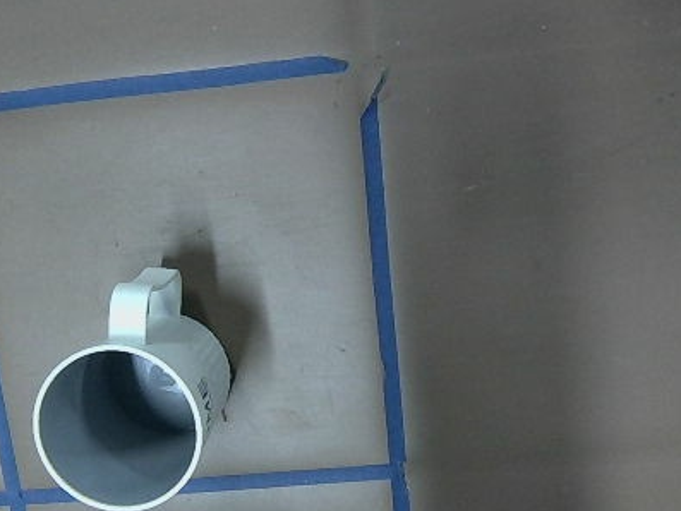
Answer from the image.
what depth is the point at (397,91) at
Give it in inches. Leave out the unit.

16.9

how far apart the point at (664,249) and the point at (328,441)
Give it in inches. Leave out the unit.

8.6

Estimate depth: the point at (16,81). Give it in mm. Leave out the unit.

436

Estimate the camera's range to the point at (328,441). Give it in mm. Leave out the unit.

463

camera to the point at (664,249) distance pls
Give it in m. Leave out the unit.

0.439

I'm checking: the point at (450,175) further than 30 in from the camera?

No.

